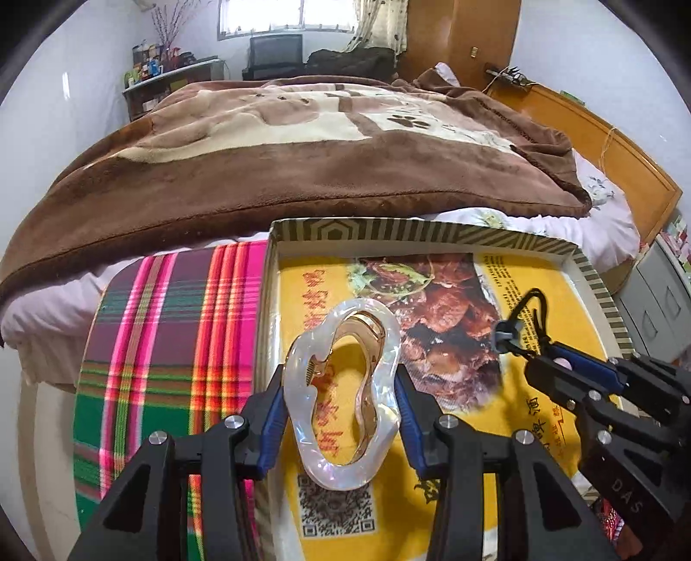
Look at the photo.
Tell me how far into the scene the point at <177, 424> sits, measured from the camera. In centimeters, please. 12.3 cm
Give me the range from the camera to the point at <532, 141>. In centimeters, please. 77.5 cm
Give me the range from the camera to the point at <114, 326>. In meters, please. 0.153 m
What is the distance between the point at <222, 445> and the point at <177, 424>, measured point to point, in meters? 0.091 m
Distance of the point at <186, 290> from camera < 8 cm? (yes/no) no
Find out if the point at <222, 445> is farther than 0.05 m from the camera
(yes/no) yes
